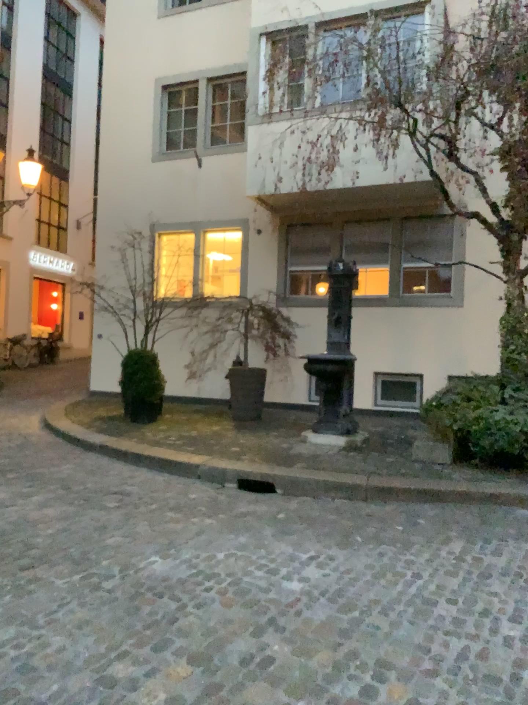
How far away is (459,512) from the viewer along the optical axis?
4.63 m

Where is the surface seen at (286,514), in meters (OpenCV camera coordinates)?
(0.17, 1.28, 4.43)

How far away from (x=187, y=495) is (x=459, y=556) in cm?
220

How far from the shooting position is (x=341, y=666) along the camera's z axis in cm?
236

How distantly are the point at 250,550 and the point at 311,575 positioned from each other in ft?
1.60

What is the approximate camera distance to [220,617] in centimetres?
274

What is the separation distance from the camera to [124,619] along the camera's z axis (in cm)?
268

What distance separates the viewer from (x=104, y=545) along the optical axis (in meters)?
3.59

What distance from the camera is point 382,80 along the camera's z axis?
15.1ft

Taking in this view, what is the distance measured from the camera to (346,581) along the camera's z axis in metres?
3.18

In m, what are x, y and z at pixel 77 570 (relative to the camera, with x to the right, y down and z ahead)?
(-1.01, 1.23, 3.21)

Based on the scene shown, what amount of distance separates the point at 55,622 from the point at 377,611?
1.49m

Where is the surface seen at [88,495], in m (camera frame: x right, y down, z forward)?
(-1.38, 1.19, 4.64)

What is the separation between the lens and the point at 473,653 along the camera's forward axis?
249 centimetres

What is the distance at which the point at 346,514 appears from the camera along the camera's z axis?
4492mm
